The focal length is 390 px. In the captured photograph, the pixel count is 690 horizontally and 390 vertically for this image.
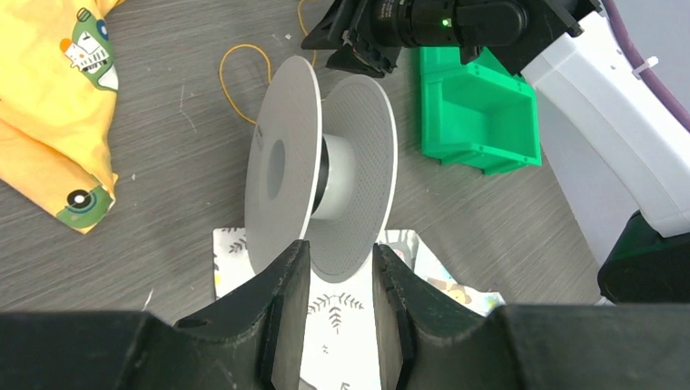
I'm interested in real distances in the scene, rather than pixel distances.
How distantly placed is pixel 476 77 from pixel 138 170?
44.6cm

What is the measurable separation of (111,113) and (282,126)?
0.179 meters

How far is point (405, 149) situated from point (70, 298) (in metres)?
0.426

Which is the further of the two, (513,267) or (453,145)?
(513,267)

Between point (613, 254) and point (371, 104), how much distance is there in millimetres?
249

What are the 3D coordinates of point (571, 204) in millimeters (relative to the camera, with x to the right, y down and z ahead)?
(427, 18, 733)

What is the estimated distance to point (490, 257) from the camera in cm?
59.7

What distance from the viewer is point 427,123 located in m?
0.548

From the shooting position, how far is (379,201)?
30.3 cm

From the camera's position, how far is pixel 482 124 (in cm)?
64.8

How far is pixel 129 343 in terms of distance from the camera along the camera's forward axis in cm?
3.2

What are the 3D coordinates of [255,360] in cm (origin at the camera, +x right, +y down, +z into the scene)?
(-1.4, 2.6, 6.0)

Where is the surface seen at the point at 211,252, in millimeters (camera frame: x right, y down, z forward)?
(-140, 60, 408)

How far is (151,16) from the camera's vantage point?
1.419 feet

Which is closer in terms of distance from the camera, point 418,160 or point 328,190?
point 328,190

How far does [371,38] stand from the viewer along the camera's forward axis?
1.372 feet

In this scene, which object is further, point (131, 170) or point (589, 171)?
point (589, 171)

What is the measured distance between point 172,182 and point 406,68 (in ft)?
1.236

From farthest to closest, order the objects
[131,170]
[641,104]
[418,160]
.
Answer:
[418,160]
[131,170]
[641,104]

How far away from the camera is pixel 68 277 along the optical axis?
1.137ft

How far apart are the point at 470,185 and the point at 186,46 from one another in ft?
1.436

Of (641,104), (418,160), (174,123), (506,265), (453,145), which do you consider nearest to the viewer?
(641,104)

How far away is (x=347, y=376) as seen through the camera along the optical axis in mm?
441
